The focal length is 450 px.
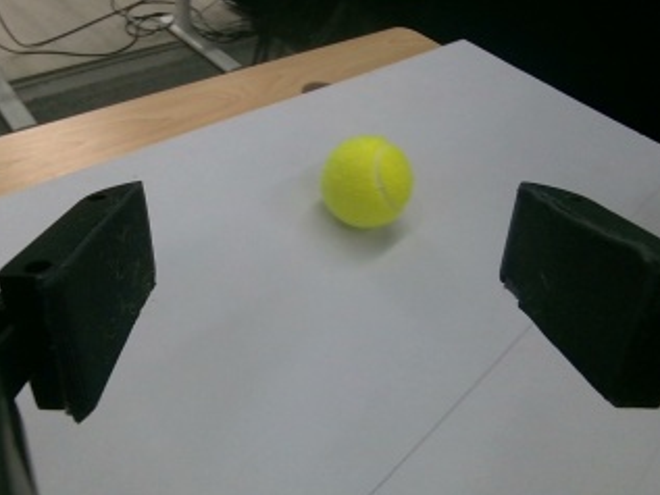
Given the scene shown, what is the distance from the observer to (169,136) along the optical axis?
418 mm

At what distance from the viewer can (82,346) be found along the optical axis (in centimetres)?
7.1

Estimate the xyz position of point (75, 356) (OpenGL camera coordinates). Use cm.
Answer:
(-4.1, -1.8, -7.0)

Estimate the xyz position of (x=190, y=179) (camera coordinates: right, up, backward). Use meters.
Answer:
(-0.110, 0.053, -0.349)

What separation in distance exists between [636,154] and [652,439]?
13.63 inches

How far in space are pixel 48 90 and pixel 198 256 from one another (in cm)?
165.2

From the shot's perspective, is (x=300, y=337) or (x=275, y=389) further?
(x=300, y=337)

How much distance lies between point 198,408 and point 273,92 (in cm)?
37.3

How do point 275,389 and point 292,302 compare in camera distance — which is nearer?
point 275,389

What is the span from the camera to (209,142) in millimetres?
385

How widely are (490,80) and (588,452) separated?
0.445 m

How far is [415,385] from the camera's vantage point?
0.267 metres

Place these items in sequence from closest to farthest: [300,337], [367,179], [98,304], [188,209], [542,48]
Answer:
[98,304] < [300,337] < [367,179] < [188,209] < [542,48]

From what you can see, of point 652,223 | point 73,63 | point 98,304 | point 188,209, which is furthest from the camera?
point 73,63

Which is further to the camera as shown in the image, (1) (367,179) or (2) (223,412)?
(1) (367,179)

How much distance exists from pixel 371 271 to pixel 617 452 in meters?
0.176

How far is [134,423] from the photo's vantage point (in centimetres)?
22.4

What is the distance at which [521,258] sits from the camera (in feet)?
0.323

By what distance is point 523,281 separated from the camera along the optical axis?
9.8 cm

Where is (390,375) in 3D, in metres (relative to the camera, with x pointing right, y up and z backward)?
(0.035, -0.075, -0.269)

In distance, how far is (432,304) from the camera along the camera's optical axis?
31.1 cm

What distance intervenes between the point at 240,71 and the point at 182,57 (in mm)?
1576

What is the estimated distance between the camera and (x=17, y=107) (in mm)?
1382
